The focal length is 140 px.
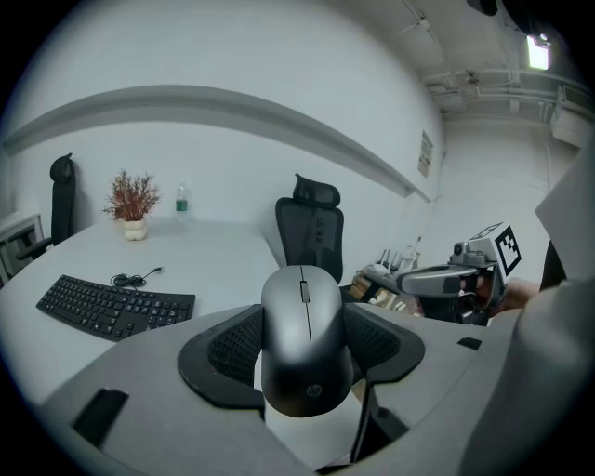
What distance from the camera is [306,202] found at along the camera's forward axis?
754 mm

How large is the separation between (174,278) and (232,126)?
839 mm

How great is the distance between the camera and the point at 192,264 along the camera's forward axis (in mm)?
367

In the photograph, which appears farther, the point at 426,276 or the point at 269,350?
the point at 426,276

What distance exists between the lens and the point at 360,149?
0.94 meters

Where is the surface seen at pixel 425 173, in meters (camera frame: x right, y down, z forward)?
(1.628, -0.843, 1.377)

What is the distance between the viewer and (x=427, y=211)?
1.79 m

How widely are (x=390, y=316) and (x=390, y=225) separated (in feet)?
6.26

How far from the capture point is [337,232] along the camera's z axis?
905 mm

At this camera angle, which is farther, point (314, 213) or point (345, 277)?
point (345, 277)

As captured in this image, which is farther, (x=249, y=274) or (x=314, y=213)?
(x=314, y=213)

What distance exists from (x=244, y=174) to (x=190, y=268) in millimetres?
649

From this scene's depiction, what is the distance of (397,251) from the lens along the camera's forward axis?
1841 mm

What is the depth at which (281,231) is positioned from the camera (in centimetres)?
66.4

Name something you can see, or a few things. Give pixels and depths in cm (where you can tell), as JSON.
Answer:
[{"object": "small potted plant", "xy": [132, 201]}, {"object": "bottle", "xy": [181, 201], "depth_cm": 63.6}, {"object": "silver-grey mouse", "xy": [305, 338], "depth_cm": 7.5}, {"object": "black keyboard", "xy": [113, 306]}]

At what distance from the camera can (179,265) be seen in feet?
1.12

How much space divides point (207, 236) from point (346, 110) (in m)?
1.13

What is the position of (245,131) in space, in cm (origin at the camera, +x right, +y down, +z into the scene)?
(-32.5, -63.4, 68.7)
